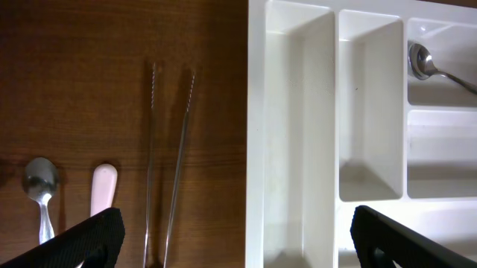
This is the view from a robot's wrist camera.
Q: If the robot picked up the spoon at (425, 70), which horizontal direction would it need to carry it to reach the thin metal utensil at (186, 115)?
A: Left.
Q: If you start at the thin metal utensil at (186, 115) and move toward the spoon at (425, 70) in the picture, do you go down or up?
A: Up.
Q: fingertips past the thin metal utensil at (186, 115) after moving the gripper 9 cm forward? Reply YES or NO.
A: NO.
